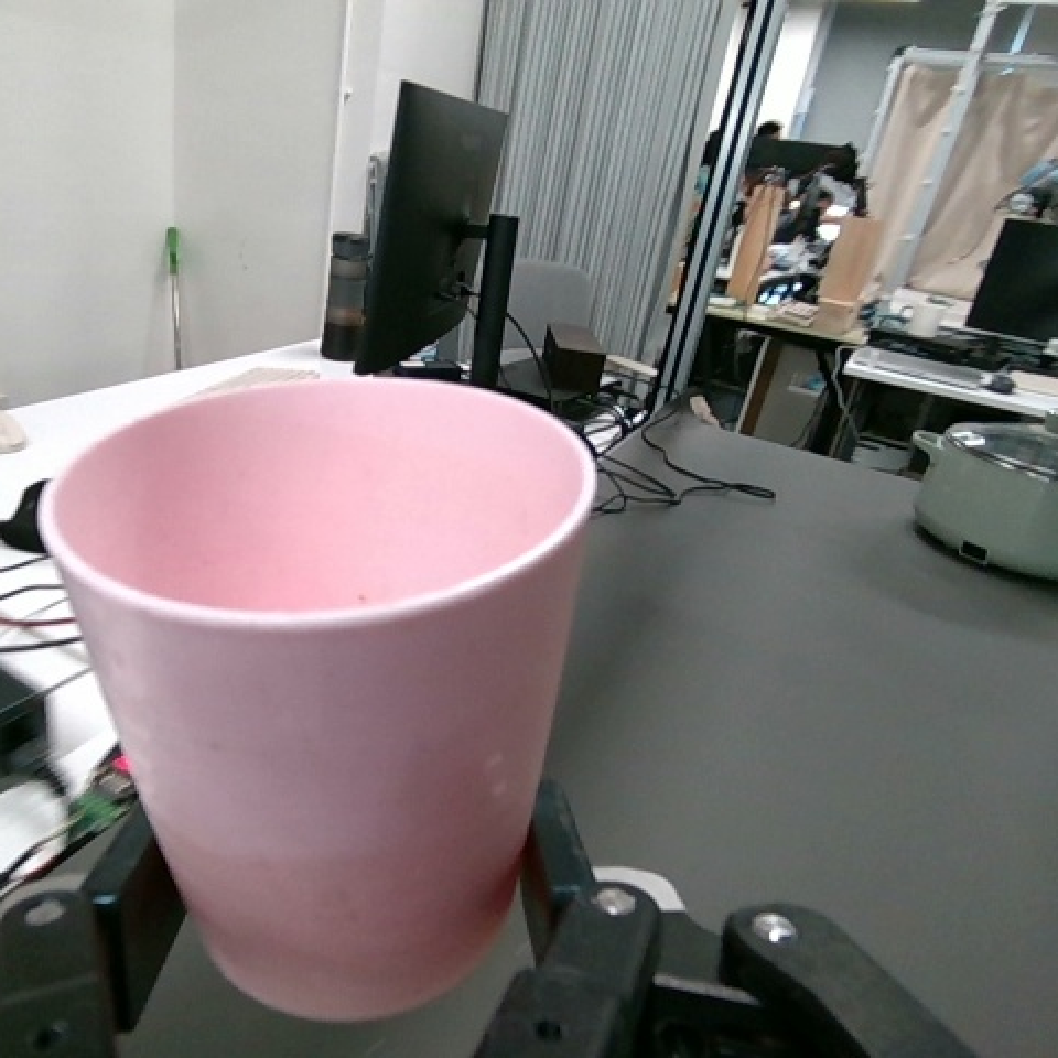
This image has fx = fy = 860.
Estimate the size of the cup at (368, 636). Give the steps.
True span: about 9.6 cm
Opposite edges: (276, 384), (484, 951)
Span in pixels = sqrt((484 - 276)^2 + (951 - 384)^2) = 604 px
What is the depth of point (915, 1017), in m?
0.09
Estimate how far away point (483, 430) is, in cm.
13.7
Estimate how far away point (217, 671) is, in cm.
8.6
